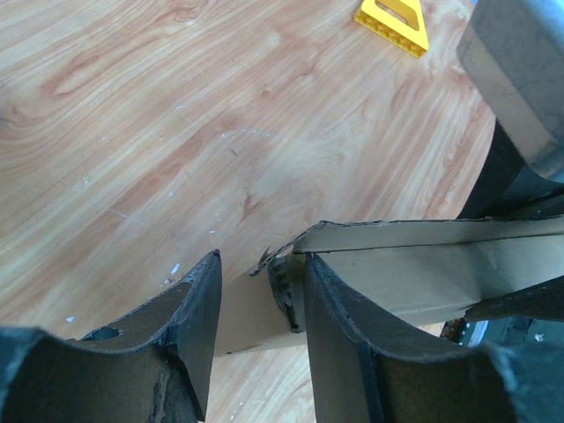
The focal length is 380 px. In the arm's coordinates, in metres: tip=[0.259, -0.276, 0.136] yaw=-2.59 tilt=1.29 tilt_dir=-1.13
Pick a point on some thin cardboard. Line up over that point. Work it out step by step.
Thin cardboard: at (426, 266)
Going straight down, the gripper lands at: (194, 304)
Error right in the picture ≈ 0.078 m
Error up in the picture ≈ 0.004 m
Picture right, in the arm's axes = (cos(yaw), sin(yaw)) = (cos(-2.59), sin(-2.59)) = (-0.852, -0.524)
Picture up, in the arm's axes = (-sin(yaw), cos(yaw)) = (0.524, -0.852)
Move = error right · picture right + error up · picture up = 0.078 · (-0.852, -0.524) + 0.004 · (0.524, -0.852) = (-0.064, -0.044) m
Target = tip + move = (0.259, -0.276) + (-0.064, -0.044) = (0.195, -0.320) m
Distance to move = √((-0.064)² + (-0.044)²) = 0.078 m
Already lined up (within 0.02 m)? 0.078 ≥ 0.02, so no
